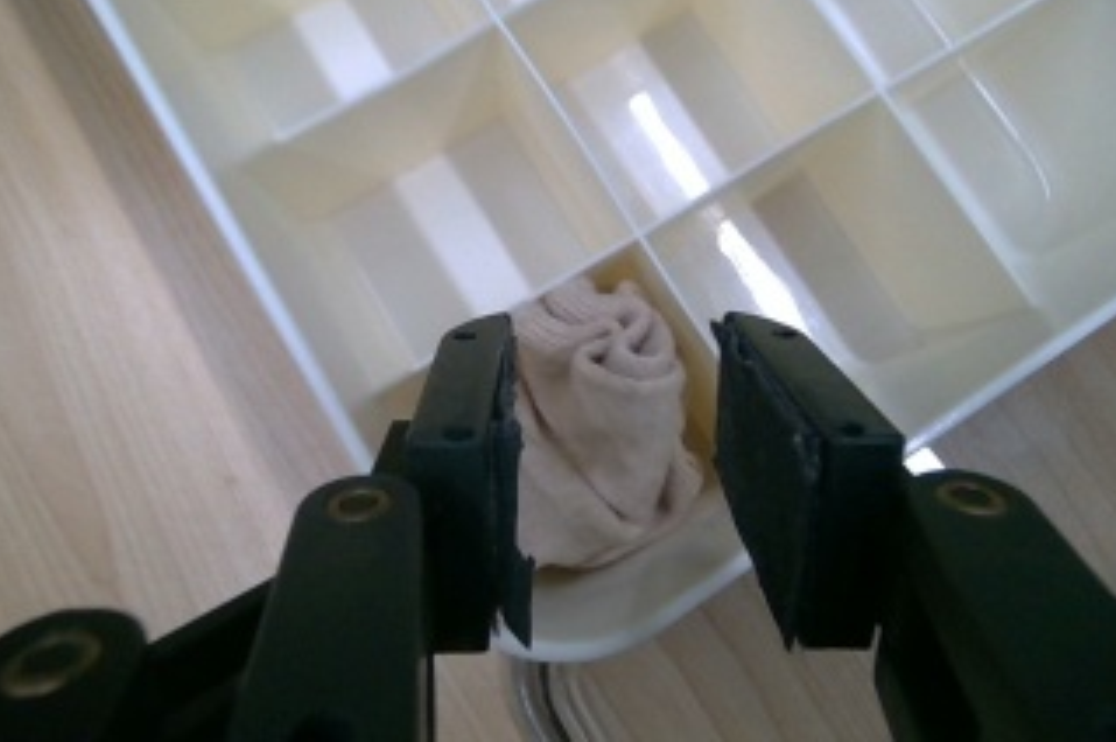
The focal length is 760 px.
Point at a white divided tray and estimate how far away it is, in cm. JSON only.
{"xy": [900, 124], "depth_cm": 16.6}
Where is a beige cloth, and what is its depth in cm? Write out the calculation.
Location: (610, 474)
Opposite edges: (606, 295), (611, 561)
Size in pixels = √((611 − 606)² + (561 − 295)²) = 266 px
Real size ≈ 5.3 cm
Depth = focal length × real size / size in pixels = 760 × 5.3 / 266 = 15.1 cm
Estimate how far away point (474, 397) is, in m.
0.081
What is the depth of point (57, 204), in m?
0.208
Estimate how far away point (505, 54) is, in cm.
17.3
